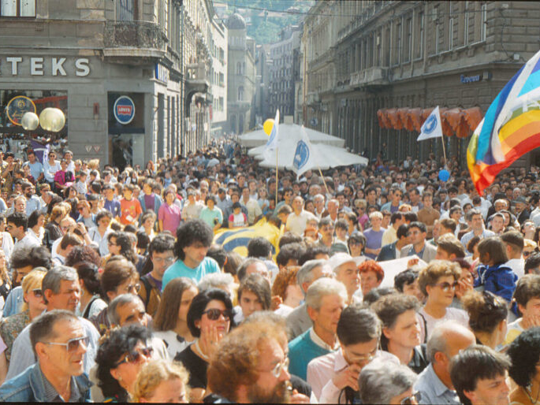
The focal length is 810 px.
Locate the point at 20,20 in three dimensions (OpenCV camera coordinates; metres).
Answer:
(-7.71, -5.61, 25.03)

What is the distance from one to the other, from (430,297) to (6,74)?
21669 millimetres

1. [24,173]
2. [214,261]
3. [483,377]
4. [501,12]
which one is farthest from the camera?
[501,12]

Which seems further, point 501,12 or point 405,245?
point 501,12

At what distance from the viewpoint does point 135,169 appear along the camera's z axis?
23.7 m

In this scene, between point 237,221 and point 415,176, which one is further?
point 415,176

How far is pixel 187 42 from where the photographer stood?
45941 mm

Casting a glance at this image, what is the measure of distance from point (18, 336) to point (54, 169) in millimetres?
12852

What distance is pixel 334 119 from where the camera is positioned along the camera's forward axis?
2753 inches

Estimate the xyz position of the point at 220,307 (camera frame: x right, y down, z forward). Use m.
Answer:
(-0.33, 0.69, 5.29)

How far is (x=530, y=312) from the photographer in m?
6.00

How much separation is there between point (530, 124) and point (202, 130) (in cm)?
5829

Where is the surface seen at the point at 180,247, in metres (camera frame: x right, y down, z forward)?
(-0.83, 0.42, 7.46)

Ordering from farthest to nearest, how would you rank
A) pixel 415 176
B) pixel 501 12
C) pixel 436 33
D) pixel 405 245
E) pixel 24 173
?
pixel 436 33 > pixel 501 12 > pixel 415 176 > pixel 24 173 > pixel 405 245

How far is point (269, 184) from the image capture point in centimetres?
1794

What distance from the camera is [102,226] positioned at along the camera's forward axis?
10506 millimetres

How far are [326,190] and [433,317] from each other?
11040 millimetres

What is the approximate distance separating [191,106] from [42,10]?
83.6ft

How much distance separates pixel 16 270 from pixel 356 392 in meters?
3.88

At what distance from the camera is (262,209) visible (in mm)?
15683

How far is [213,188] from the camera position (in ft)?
52.1

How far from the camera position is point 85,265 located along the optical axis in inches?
266

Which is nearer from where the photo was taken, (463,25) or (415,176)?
(415,176)
